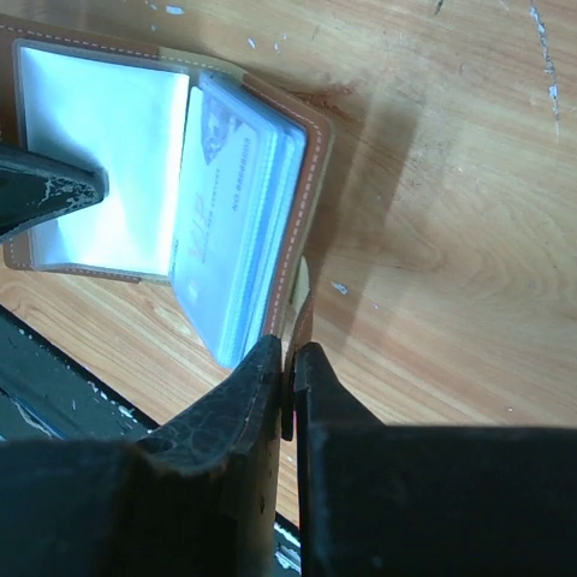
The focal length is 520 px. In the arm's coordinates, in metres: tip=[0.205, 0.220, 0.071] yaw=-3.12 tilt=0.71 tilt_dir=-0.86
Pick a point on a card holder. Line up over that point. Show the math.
Card holder: at (10, 33)
Going straight down, the gripper lands at: (369, 287)
Error right in the picture ≈ -0.111 m
Error up in the picture ≈ 0.091 m
Picture right, in the arm's axes = (cos(yaw), sin(yaw)) = (cos(-3.12), sin(-3.12)) = (-1.000, -0.022)
Picture up, in the arm's axes = (-sin(yaw), cos(yaw)) = (0.022, -1.000)
Move = error right * picture right + error up * picture up = -0.111 * (-1.000, -0.022) + 0.091 * (0.022, -1.000) = (0.113, -0.089) m
Target = tip + move = (0.205, 0.220) + (0.113, -0.089) = (0.318, 0.131) m
Distance to move = sqrt(0.113^2 + (-0.089)^2) = 0.144 m
Already lined up (within 0.02 m)? 0.144 >= 0.02, so no
